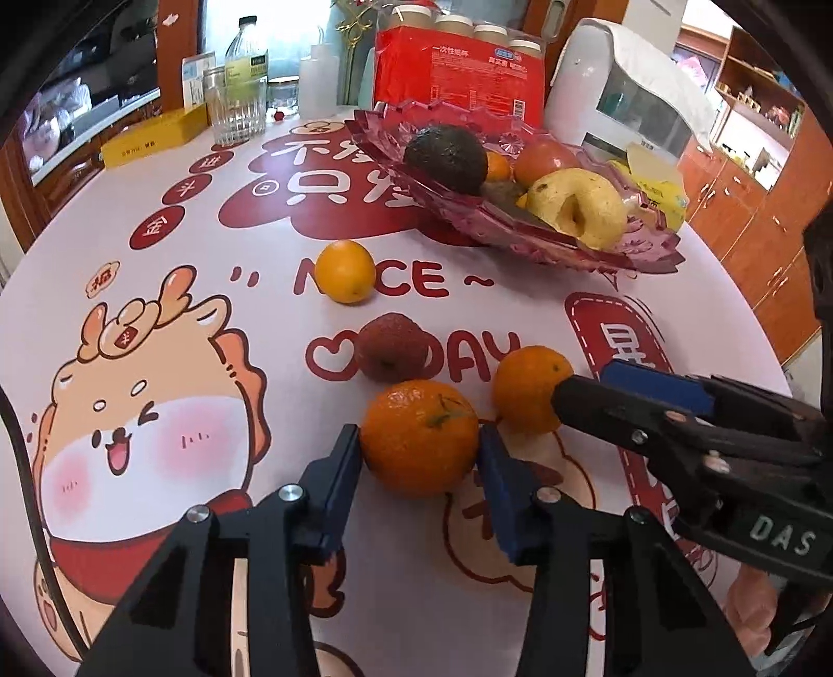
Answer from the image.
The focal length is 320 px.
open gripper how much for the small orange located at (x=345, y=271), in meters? It measures about 0.035m.
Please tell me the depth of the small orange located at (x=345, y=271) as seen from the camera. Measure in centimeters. I'd say 15.3cm.
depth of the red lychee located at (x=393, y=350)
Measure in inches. The red lychee located at (x=393, y=350) sits about 5.3in away.
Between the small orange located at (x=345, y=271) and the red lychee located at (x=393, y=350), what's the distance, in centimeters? My estimate is 5.1cm.
